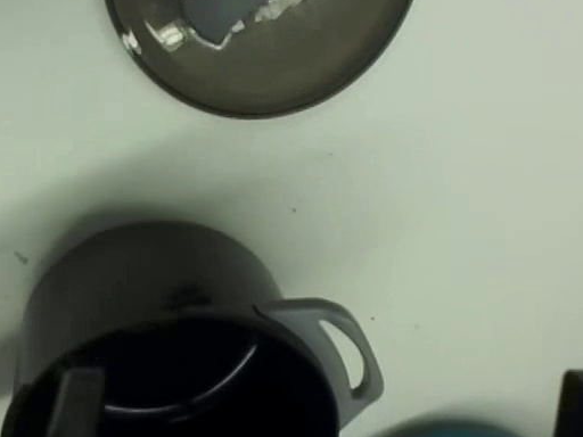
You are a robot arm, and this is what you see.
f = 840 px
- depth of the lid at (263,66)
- The camera is 31.8 cm from the lid at (263,66).
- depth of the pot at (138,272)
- The camera is 28.7 cm from the pot at (138,272).
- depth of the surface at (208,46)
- The camera is 31.1 cm from the surface at (208,46).
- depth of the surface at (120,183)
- The camera is 32.5 cm from the surface at (120,183).
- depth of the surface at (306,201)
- The camera is 34.7 cm from the surface at (306,201).
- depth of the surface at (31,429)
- The camera is 26.3 cm from the surface at (31,429).
